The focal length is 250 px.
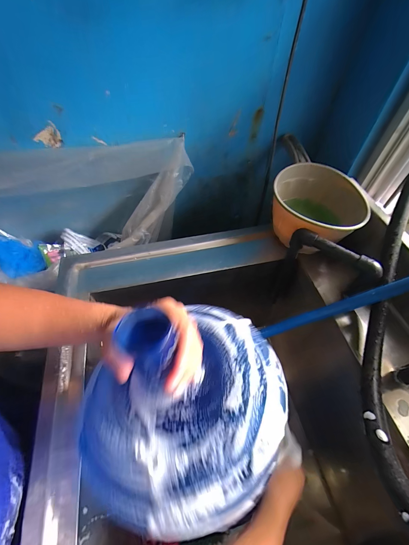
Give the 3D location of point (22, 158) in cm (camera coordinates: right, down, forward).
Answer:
(-37.3, -23.3, 51.2)

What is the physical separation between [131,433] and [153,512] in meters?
0.07

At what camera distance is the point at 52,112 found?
1.588 feet

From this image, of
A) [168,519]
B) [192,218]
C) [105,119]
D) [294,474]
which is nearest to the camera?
[168,519]

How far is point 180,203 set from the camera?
0.69 meters

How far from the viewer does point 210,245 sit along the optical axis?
539 millimetres

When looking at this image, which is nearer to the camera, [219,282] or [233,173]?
[219,282]

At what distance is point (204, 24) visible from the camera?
39.3cm

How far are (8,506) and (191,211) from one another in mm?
626

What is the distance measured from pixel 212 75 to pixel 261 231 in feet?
1.03

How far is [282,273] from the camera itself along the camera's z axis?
1.784ft

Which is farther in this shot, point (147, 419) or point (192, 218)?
point (192, 218)

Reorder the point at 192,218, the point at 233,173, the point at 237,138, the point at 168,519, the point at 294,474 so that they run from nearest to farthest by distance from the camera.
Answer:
the point at 168,519, the point at 294,474, the point at 237,138, the point at 233,173, the point at 192,218

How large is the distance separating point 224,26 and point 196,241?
0.36 meters

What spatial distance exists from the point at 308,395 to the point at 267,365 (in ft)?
2.00

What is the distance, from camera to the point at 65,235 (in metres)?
0.60

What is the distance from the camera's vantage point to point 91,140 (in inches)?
20.29

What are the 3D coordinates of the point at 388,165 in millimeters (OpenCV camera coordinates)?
(384, -223, 520)

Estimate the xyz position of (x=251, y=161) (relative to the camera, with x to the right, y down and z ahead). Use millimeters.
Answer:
(115, -272, 610)

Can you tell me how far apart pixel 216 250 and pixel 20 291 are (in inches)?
13.64

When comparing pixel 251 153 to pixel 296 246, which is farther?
pixel 251 153

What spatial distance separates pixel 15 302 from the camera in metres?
0.31

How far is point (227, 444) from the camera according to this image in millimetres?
239
